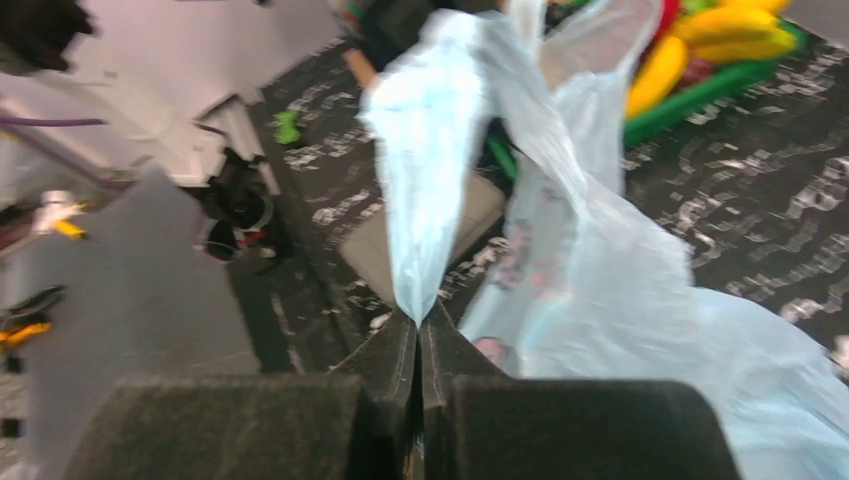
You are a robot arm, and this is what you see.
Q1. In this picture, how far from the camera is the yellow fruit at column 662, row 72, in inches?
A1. 19.0 in.

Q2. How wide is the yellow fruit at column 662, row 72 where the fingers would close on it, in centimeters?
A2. Something like 4.2 cm.

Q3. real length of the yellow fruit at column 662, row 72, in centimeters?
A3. About 10.3 cm, I think.

